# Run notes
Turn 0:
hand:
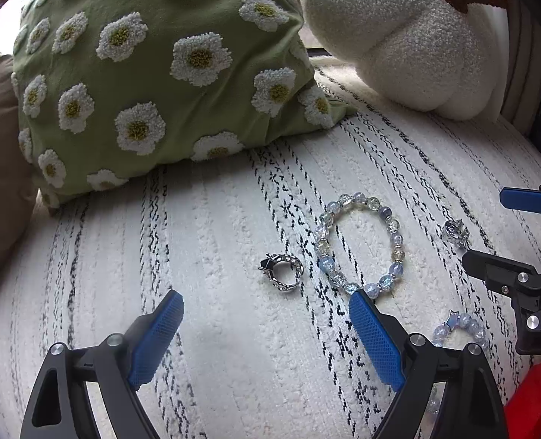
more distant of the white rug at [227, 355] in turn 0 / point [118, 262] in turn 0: point [118, 262] in turn 0
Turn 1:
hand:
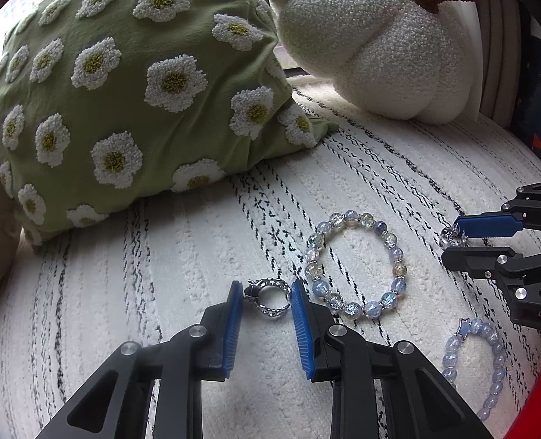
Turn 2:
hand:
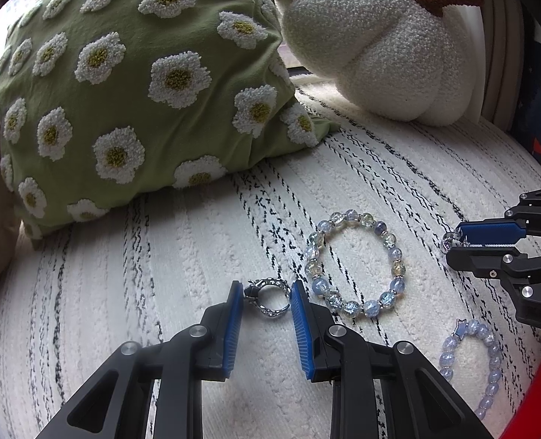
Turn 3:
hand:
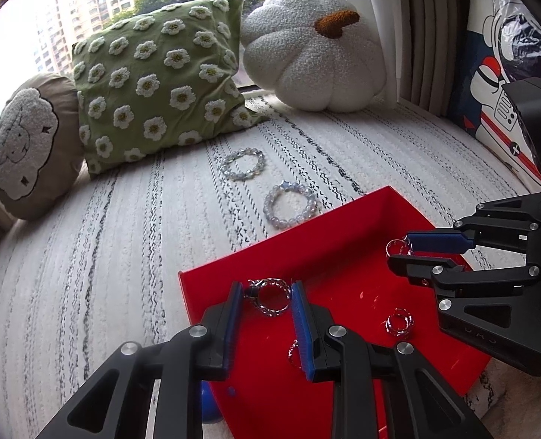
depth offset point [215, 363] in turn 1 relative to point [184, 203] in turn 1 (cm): -12.6
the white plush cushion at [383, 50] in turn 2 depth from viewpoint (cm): 17.8
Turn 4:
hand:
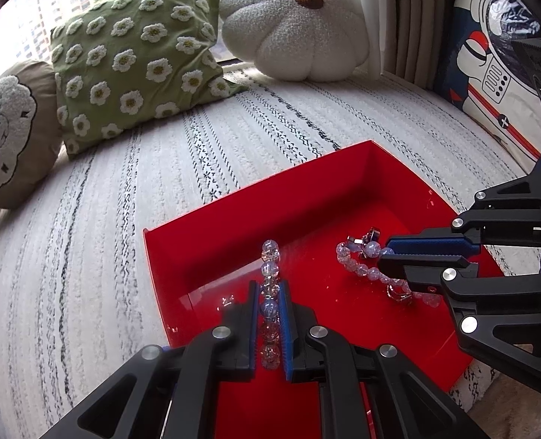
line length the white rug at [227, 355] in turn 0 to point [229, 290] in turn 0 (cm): 4.2
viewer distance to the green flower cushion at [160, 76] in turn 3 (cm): 32.4
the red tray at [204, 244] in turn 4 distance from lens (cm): 17.1
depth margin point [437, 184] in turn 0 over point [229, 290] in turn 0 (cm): 3.4
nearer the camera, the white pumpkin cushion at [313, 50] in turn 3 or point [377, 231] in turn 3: point [377, 231] in turn 3
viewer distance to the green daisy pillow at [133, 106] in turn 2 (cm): 13.4
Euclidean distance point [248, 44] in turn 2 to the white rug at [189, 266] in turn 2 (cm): 18.2
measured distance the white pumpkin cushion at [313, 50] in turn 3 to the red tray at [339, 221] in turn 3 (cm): 36.5
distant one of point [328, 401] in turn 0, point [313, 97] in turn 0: point [313, 97] in turn 0
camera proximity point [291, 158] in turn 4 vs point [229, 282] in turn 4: point [229, 282] in turn 4
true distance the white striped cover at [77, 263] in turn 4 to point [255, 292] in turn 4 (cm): 22.8
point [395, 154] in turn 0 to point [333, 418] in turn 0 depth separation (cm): 11.0
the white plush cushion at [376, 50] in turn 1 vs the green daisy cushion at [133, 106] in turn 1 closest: green daisy cushion
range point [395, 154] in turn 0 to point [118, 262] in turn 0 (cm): 26.9
